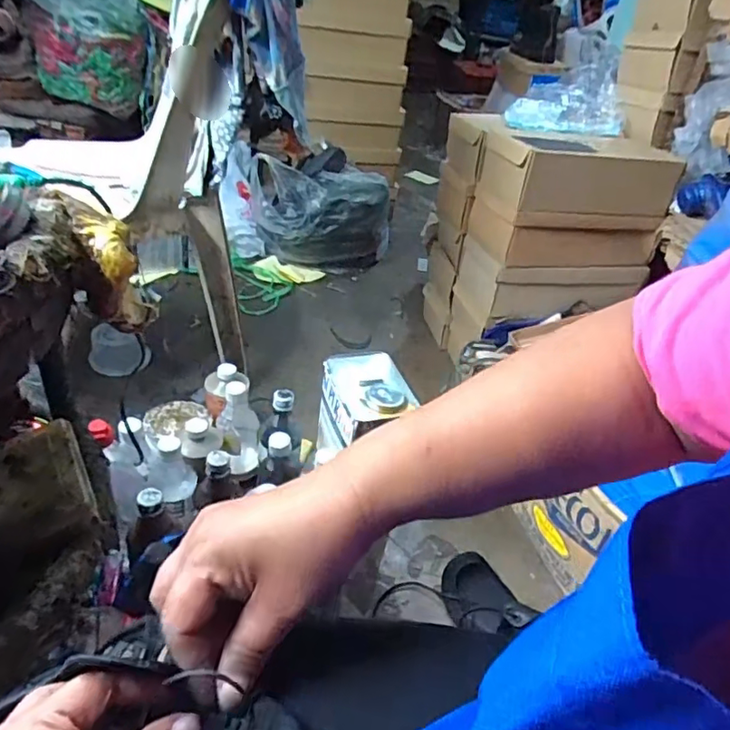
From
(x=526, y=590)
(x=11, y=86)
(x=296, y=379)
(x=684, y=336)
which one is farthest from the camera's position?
(x=11, y=86)

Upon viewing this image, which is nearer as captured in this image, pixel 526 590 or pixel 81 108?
pixel 526 590

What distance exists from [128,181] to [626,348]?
0.926 meters

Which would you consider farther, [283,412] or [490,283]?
[490,283]

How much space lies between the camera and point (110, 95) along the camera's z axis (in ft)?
5.032

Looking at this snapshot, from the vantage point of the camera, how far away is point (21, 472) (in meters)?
0.506

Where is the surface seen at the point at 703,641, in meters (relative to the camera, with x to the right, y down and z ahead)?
(0.088, 0.072, 0.149)

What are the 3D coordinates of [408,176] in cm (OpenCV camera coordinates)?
(17.7, -76.2, 231.9)

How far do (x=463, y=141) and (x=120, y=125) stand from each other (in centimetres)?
104.7

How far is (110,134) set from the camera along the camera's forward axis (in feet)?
5.345

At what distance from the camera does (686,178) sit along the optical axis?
1.058m

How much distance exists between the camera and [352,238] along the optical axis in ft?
5.189

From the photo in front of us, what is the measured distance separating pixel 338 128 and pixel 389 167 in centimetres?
21.8

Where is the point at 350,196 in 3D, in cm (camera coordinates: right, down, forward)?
(-4.0, -44.8, 152.4)

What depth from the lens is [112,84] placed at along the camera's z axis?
4.949ft

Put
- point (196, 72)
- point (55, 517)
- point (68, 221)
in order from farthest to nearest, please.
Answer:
point (196, 72), point (55, 517), point (68, 221)

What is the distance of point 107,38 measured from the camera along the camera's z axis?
1.426m

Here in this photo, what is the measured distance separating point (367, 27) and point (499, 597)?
58.33 inches

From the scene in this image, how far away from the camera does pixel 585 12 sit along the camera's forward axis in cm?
205.3

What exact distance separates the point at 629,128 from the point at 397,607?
1018 mm

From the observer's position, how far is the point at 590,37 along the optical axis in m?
1.869

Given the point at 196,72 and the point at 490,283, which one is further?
the point at 490,283

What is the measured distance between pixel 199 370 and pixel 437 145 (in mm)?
1980
